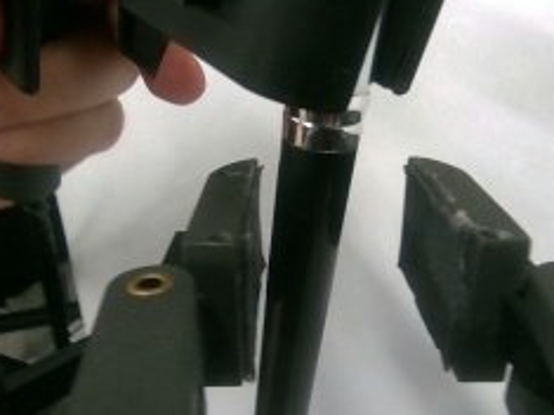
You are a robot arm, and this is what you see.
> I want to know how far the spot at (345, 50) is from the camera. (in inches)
2.3 inches
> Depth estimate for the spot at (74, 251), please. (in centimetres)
31.2 centimetres
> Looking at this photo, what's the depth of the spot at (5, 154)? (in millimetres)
157 millimetres
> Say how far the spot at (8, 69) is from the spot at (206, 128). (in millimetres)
187 millimetres
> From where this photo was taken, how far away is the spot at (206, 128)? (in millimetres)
307 millimetres
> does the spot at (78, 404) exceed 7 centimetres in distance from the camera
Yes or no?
no
